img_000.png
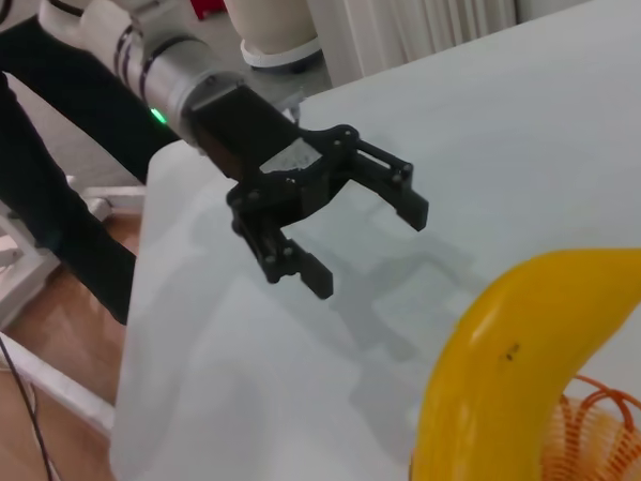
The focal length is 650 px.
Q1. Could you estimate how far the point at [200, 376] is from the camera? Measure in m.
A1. Roughly 0.452 metres from the viewpoint.

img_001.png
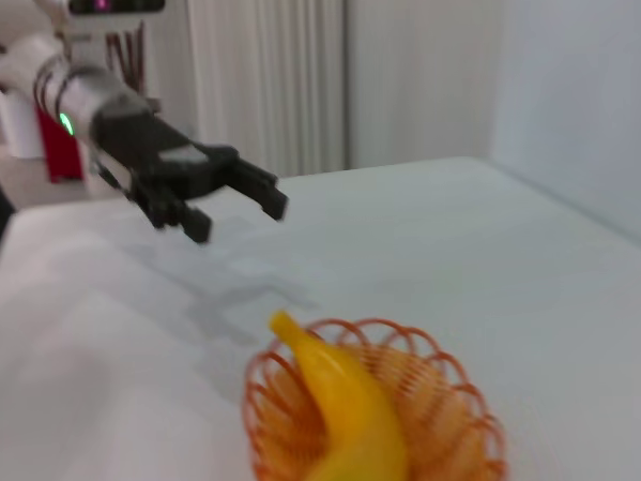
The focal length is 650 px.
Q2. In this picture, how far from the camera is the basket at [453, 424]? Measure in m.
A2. About 0.348 metres.

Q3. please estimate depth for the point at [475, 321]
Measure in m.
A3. About 0.494 metres from the camera.

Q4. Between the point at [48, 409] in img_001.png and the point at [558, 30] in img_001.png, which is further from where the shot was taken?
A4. The point at [558, 30] in img_001.png is the more distant one.

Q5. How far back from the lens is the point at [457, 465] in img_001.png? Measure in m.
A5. Depth: 0.330 metres.

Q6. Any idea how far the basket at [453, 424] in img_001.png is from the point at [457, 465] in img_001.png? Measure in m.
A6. My estimate is 0.024 metres.

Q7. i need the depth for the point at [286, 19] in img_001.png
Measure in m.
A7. Somewhere near 1.633 metres.

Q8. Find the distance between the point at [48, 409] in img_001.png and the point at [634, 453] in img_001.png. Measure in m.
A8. I get 0.347 metres.

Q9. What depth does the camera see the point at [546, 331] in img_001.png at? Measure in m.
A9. 0.480 metres.

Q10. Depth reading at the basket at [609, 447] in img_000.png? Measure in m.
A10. 0.297 metres or so.

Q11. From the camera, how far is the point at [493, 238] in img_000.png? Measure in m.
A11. It's roughly 0.463 metres from the lens.

